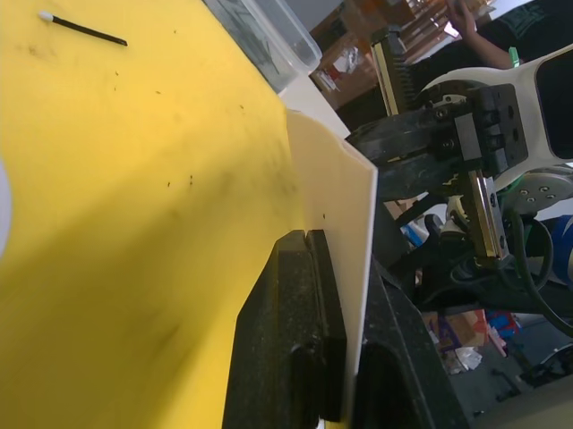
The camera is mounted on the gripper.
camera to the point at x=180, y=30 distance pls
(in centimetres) 30.8
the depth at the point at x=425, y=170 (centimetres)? 13.9
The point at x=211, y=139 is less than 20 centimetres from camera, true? nope
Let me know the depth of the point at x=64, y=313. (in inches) 5.0
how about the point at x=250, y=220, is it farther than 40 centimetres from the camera nope
